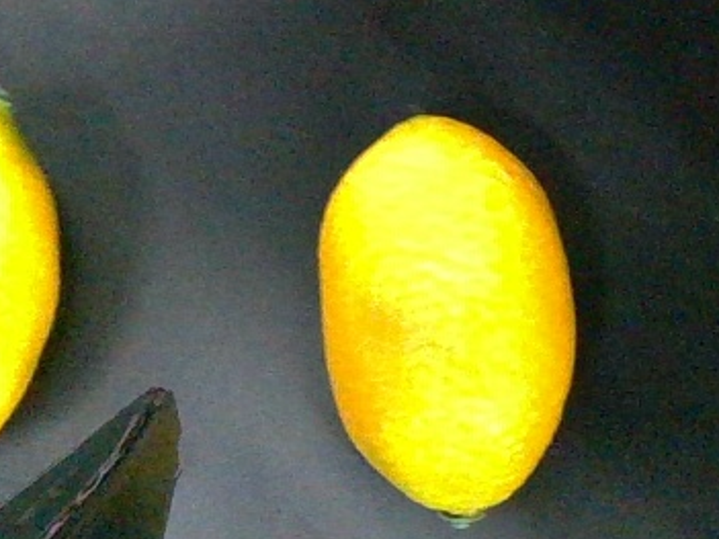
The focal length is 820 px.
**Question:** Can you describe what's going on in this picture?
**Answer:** A whole yellow lemon lies on a plain dark grey surface, and part of another yellow fruit shows at the left edge. A dark, pointed piece that looks like a gripper finger reaches in from the bottom left corner.

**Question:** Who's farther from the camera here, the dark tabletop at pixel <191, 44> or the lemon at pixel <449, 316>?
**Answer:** dark tabletop

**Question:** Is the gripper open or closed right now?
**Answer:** Can't tell; only one finger shows

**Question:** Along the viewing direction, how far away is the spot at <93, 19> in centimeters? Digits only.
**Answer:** 22.2

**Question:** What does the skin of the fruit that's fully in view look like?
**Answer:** It is bright yellow and slightly bumpy, with more orange shading along its sides.

